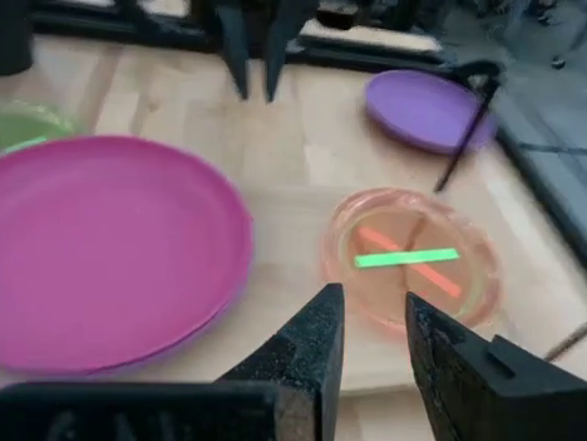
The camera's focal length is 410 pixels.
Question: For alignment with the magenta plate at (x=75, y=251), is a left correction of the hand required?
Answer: Yes.

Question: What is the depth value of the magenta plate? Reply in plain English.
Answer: I'd say 0.276 metres.

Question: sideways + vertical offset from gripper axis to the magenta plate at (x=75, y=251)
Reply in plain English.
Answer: Shift 0.185 metres left and 0.057 metres down.

